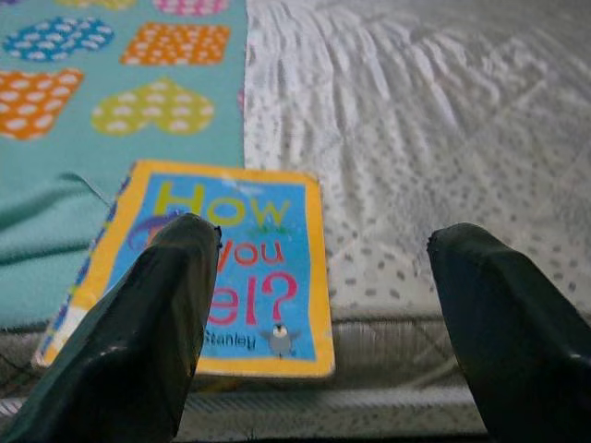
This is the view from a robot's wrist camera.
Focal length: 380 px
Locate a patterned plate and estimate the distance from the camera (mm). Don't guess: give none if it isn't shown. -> none
So how far is the spot at pixel <152, 168> from the spot at pixel <483, 305> (mm)? -> 312 millimetres
